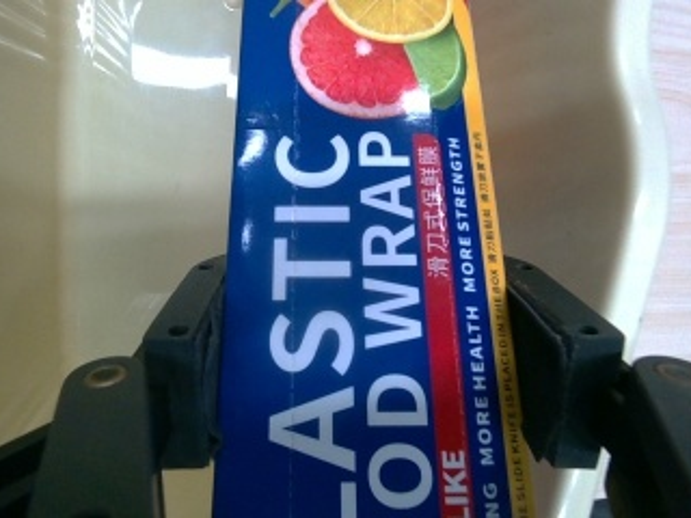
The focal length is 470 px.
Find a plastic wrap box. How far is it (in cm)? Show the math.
Location: (363, 301)
Opposite edges: (227, 259), (502, 259)
Apparent span = 502 − 227 = 275 px
Physical span ≈ 5.0 cm
Depth = focal length × physical span ÷ apparent span = 470 × 5.0 ÷ 275 = 8.5 cm
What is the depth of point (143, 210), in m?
0.217
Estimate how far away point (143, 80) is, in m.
0.205
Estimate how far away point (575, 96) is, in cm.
10.8
